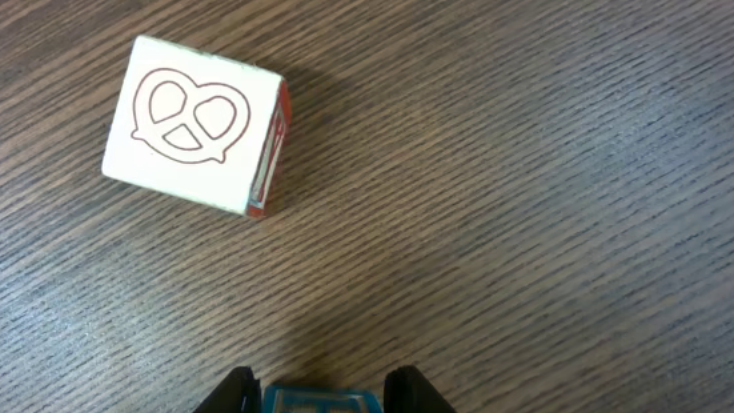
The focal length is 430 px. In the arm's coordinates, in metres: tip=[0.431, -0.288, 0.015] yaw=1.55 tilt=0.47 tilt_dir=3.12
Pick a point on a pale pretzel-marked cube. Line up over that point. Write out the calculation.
Pale pretzel-marked cube: at (203, 107)
Where the gripper would land: (323, 360)
Error right in the image ≈ -0.024 m
Error up in the image ≈ 0.059 m
Image right, in the arm's axes = (cos(yaw), sin(yaw)) = (cos(1.55), sin(1.55)) = (0.021, 1.000)
Image up, in the arm's axes = (-sin(yaw), cos(yaw)) = (-1.000, 0.021)
Move = error right * image right + error up * image up = -0.024 * (0.021, 1.000) + 0.059 * (-1.000, 0.021) = (-0.060, -0.023) m
Target = tip + move = (0.431, -0.288) + (-0.060, -0.023) = (0.371, -0.311) m
Length of the move = sqrt((-0.060)^2 + (-0.023)^2) = 0.064 m
Lined up before the move (within 0.02 m)? 0.064 >= 0.02, so no
